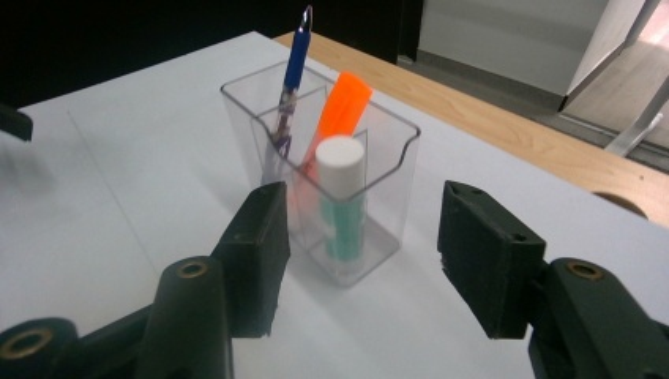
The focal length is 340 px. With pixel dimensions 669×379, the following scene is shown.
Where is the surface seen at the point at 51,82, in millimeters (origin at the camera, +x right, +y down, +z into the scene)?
(-623, -233, 751)

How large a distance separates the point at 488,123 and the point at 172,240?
1.133 ft

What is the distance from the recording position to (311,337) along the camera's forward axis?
0.208 m

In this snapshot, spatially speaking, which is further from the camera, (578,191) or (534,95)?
(534,95)

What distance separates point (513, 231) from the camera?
0.072 metres

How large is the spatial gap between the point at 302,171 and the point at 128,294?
0.514 ft

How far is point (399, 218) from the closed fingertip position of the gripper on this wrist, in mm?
113

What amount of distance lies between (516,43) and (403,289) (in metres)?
1.603

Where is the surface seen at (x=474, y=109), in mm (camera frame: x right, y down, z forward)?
(168, -95, 410)

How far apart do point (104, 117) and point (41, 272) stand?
21.6 cm

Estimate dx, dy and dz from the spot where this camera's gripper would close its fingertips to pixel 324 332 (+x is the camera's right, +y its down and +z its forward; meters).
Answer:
(-0.015, 0.082, 0.097)

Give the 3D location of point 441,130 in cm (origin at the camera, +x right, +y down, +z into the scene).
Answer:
(10.9, -6.0, 35.0)

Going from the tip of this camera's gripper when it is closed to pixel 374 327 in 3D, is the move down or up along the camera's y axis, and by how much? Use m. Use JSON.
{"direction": "down", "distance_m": 0.079}

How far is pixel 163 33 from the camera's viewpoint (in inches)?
34.54

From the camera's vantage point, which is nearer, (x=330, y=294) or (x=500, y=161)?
(x=330, y=294)

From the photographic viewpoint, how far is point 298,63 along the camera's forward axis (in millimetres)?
237

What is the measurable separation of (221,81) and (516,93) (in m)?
1.513

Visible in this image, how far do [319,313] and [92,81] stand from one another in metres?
0.885

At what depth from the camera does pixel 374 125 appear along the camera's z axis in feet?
0.689

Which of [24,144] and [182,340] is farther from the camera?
[24,144]

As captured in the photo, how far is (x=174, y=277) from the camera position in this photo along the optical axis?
2.49 inches

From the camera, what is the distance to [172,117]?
39.4 centimetres

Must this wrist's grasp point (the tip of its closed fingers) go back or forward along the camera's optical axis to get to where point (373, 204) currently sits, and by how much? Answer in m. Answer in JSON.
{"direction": "forward", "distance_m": 0.074}

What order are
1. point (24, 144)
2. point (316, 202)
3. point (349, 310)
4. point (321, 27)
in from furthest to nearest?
point (321, 27) → point (24, 144) → point (349, 310) → point (316, 202)

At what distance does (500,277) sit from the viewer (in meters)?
0.072

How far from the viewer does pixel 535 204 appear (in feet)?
0.895

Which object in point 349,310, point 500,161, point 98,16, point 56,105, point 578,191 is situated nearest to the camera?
point 349,310
